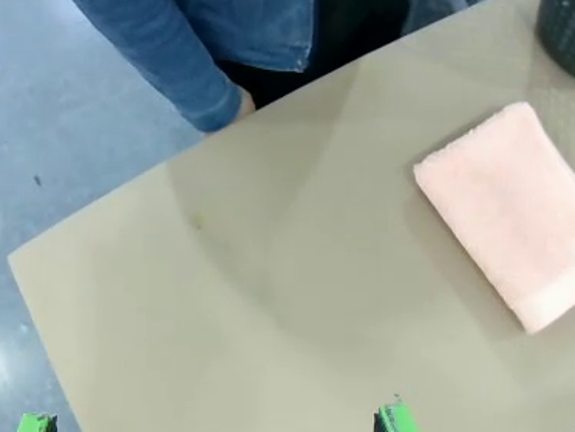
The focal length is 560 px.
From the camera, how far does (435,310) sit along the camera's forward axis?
68.3 centimetres

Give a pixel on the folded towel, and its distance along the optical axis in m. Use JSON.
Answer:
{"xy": [521, 214], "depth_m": 0.688}

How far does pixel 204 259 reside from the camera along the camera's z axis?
2.331ft

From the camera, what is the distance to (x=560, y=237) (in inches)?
26.70

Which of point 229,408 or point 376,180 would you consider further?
point 376,180

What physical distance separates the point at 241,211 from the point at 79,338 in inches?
10.60

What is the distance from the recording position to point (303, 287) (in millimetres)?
696

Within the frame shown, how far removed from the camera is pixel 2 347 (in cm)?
154.0

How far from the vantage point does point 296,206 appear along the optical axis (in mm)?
735

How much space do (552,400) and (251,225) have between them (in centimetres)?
45.4

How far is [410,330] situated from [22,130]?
1.637 meters

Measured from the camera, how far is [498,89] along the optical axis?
0.802 metres

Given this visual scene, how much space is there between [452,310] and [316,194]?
23.2cm

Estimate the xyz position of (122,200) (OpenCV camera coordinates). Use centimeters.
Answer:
(-22.4, -2.3, 74.4)

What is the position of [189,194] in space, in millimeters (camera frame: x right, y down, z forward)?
(-131, -30, 744)

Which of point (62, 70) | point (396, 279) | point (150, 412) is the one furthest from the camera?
point (62, 70)

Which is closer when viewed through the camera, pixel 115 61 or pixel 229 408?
pixel 229 408

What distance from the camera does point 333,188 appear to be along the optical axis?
0.744 metres
